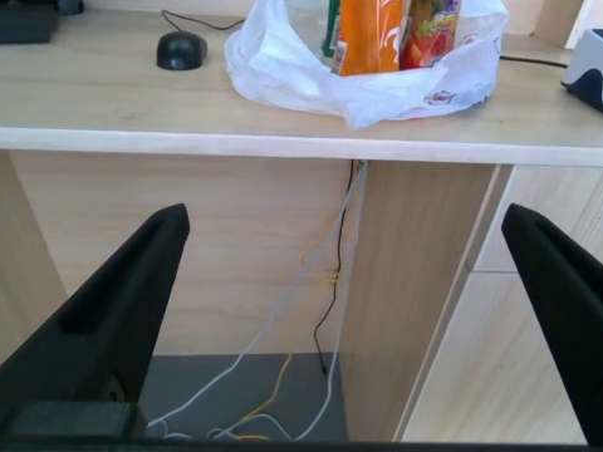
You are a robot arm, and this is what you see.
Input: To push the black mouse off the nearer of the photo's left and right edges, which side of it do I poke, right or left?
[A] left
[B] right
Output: B
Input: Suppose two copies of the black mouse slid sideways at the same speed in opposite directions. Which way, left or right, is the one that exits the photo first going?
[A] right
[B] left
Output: B
